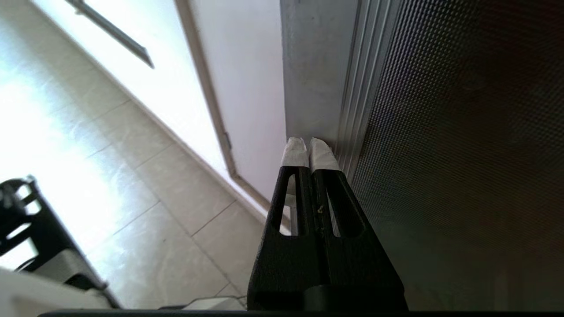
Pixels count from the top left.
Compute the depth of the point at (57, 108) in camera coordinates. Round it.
204 centimetres.
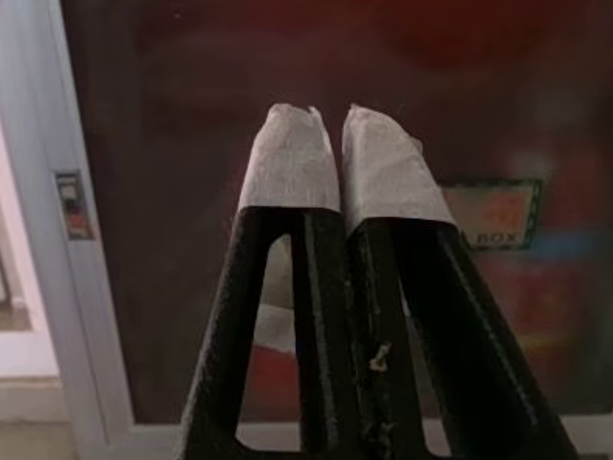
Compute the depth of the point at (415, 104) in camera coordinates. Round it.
87 centimetres.
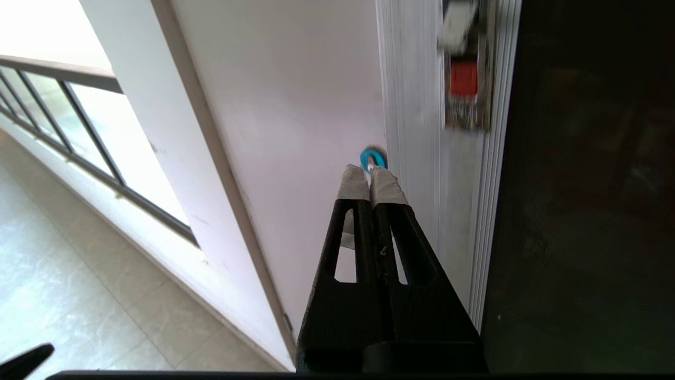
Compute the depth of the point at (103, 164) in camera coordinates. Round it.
221 centimetres.
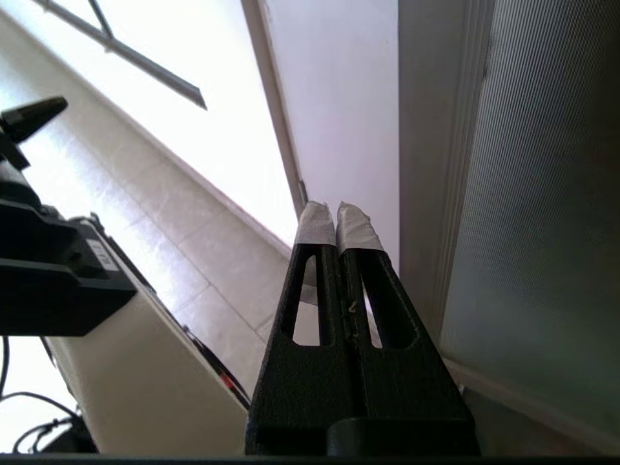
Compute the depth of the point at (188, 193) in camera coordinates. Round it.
204 centimetres.
